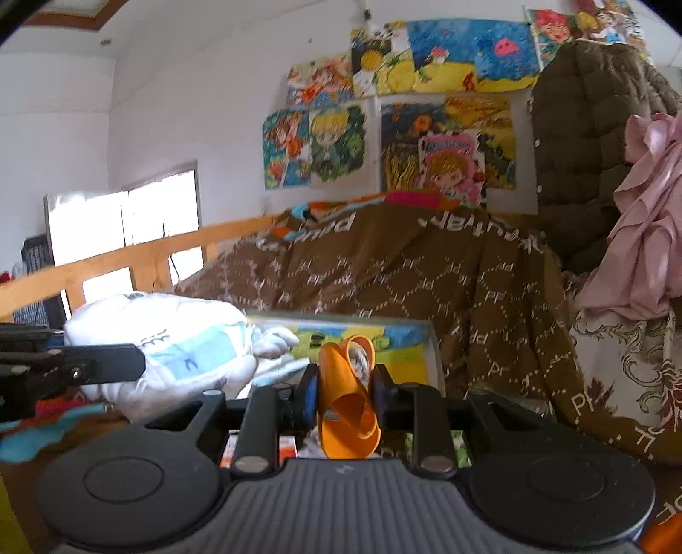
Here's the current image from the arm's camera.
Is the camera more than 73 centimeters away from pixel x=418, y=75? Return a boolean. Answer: true
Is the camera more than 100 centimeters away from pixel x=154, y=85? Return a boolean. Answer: true
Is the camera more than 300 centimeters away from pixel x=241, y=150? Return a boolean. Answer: false
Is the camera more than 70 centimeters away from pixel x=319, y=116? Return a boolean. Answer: true
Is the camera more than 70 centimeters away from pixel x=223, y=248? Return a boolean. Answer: true
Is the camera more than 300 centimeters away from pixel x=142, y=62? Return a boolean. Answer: false
